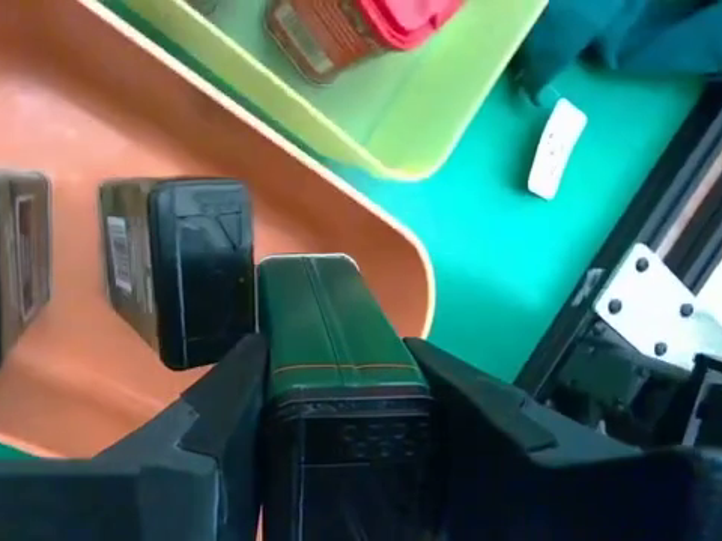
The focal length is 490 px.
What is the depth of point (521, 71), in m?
0.26
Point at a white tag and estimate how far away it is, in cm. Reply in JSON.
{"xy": [551, 146], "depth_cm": 27.4}
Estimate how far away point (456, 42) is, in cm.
22.6
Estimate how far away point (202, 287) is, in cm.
13.2
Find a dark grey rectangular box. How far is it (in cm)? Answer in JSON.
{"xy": [206, 271], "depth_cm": 13.2}
